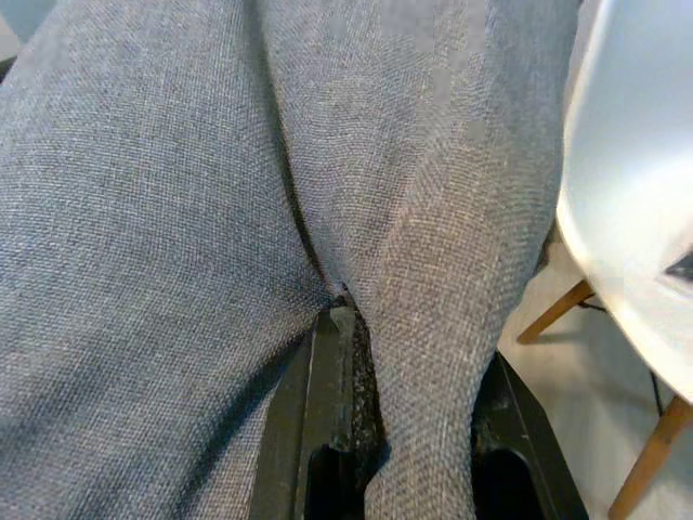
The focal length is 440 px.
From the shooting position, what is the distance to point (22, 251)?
3.42 inches

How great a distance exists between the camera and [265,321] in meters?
0.096

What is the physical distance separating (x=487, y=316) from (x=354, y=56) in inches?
2.94

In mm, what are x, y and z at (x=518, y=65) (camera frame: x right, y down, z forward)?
(37, -41, 95)

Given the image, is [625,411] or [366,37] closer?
[366,37]

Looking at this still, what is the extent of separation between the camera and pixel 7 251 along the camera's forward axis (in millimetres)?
87

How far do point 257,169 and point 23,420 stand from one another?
6.6 centimetres

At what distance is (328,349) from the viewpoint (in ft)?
0.253

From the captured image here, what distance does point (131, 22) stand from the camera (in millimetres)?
111

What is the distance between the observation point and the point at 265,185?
104mm

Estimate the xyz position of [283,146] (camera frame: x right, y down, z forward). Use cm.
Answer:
(-1.6, -2.7, 11.0)

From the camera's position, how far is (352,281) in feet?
0.290

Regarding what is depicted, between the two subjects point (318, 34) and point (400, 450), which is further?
point (318, 34)

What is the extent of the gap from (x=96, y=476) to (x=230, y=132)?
0.243 feet

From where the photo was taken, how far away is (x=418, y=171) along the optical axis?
85mm

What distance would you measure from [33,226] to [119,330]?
0.030m

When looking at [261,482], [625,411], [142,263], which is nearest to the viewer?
[261,482]
